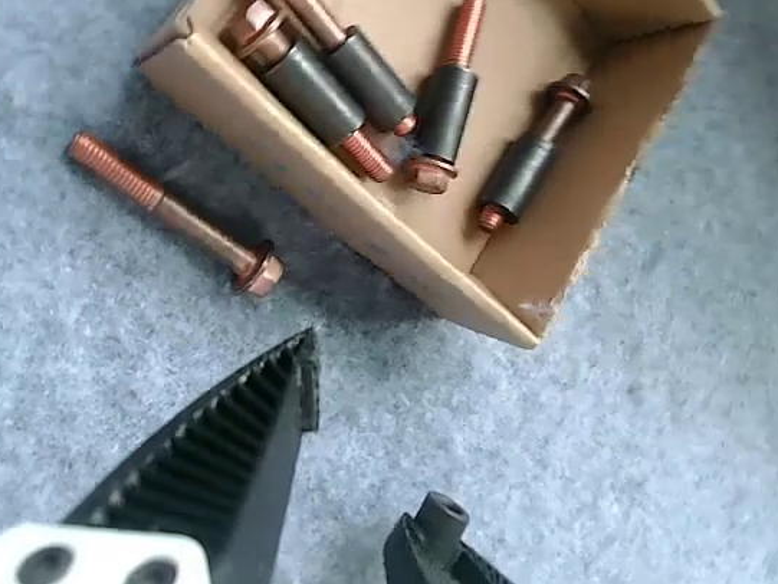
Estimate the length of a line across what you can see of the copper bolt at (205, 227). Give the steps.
Real size ≈ 7.3 cm
Edges: (80, 132), (276, 281)
Size in the image = √((276 − 80)² + (281 − 132)²) = 246 px
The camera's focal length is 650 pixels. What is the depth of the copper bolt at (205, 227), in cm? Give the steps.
Distance from the camera = focal length × real size / size in the image = 650 × 7.3 / 246 = 19.3 cm
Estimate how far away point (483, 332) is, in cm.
23.6
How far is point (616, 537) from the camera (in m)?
0.33
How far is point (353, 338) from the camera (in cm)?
24.3
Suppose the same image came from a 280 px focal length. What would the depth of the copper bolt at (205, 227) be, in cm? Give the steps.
Distance from the camera = focal length × real size / size in the image = 280 × 7.3 / 246 = 8.3 cm
